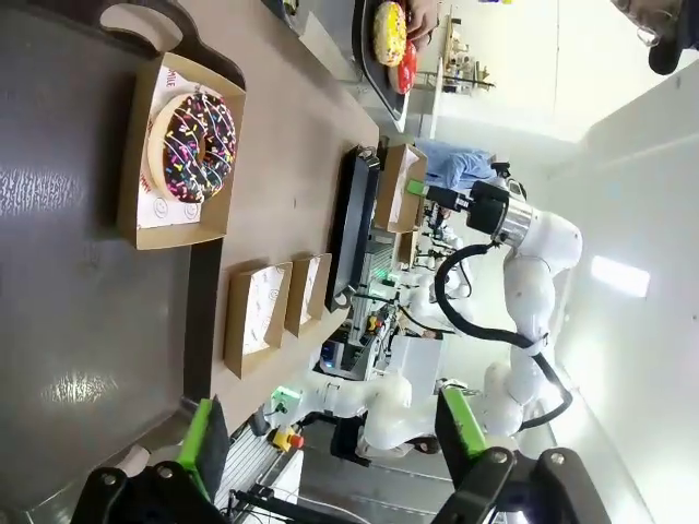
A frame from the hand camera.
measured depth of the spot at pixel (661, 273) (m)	2.07
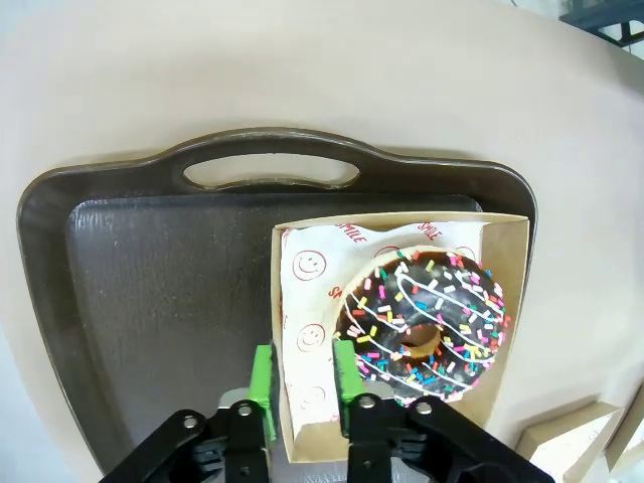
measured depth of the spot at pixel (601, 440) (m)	0.27
